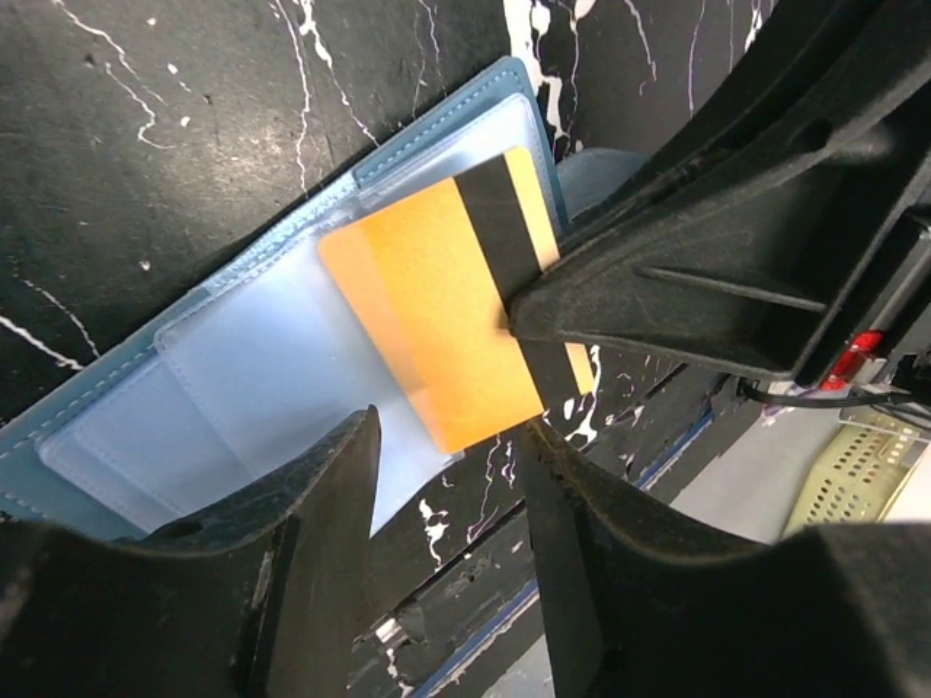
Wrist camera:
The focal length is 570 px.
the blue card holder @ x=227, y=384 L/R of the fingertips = left
